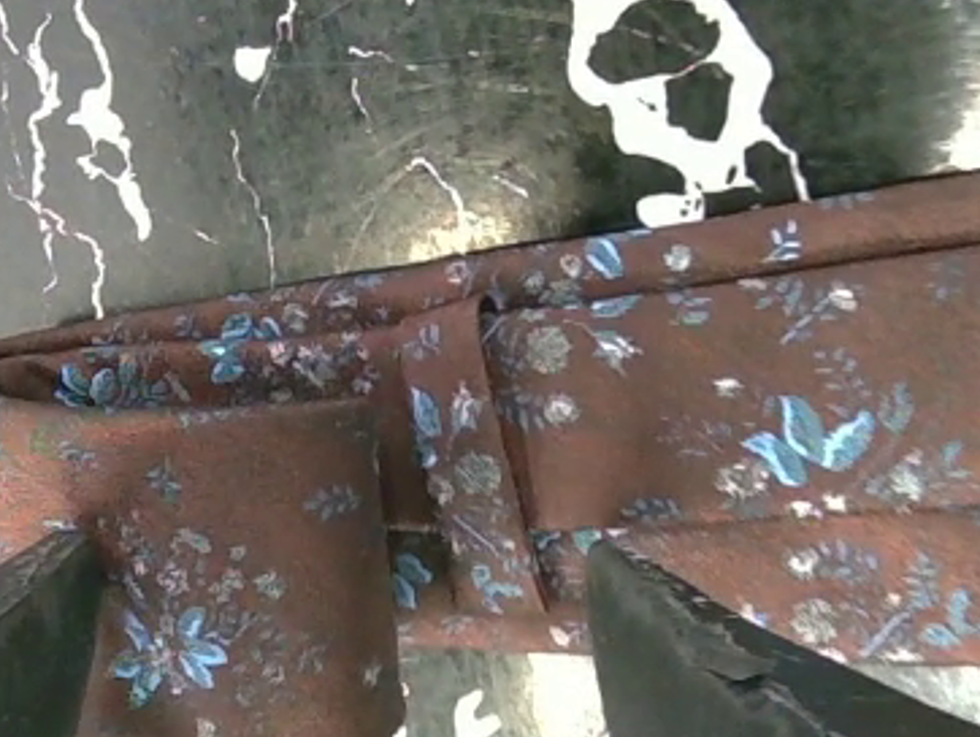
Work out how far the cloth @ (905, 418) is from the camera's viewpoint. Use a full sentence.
From the viewpoint of this photo, the cloth is 13.7 cm away.
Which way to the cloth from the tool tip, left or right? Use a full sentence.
To center on the cloth, the arm must translate right.
